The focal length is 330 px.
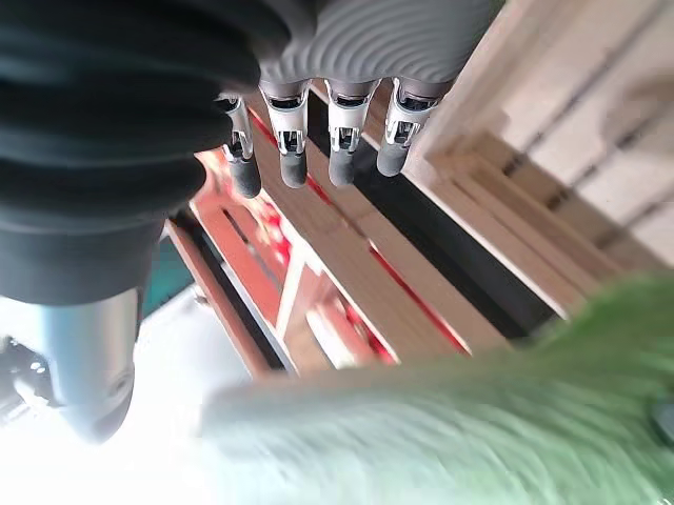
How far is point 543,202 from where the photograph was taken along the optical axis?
49.1 cm

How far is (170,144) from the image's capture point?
0.061 m

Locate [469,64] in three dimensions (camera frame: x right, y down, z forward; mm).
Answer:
(167, -229, 379)

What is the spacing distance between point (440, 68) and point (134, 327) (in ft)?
0.356

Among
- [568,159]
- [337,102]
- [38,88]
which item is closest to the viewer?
[38,88]

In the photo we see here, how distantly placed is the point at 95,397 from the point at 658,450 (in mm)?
171

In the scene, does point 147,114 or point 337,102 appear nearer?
point 147,114

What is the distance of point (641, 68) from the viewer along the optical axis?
379 mm

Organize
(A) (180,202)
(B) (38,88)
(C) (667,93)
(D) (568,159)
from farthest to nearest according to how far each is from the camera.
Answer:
(D) (568,159), (C) (667,93), (A) (180,202), (B) (38,88)

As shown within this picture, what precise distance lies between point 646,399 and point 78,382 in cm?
17.7

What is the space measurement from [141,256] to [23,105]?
0.038m

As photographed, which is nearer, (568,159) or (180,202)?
(180,202)

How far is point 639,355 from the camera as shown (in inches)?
5.11

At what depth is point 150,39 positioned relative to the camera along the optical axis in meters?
0.048

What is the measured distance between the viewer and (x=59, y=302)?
0.222 ft

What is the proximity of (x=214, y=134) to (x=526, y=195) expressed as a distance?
55.0 cm

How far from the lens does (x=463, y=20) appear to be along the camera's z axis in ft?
0.247

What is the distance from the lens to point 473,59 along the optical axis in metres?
0.374

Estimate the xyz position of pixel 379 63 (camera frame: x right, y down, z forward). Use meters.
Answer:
(0.015, -0.052, 0.085)

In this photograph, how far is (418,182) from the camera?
1.517ft

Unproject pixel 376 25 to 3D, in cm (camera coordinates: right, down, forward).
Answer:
(1.2, -5.2, 7.2)

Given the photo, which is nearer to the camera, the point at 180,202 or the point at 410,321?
the point at 180,202

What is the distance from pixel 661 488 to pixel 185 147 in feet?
0.557
